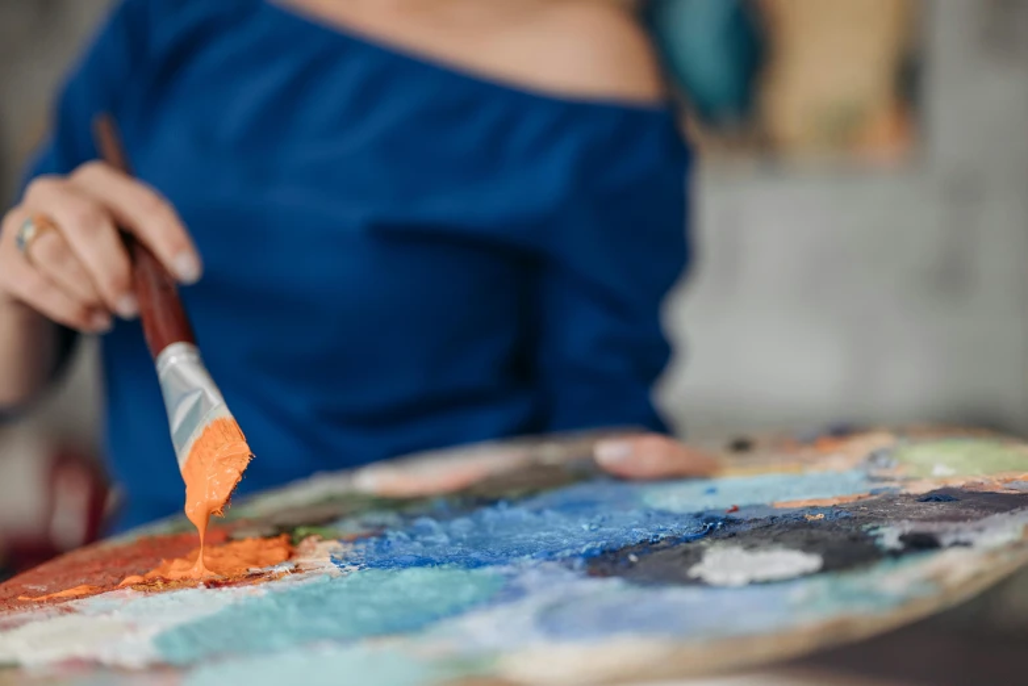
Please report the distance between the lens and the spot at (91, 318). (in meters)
0.695 meters.

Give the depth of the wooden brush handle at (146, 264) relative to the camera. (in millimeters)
673 millimeters.

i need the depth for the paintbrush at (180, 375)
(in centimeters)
61.8 centimeters.

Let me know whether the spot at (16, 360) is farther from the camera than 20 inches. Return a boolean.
True

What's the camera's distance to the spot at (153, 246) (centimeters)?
67.5 centimeters.

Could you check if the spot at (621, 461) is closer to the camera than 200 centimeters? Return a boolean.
True

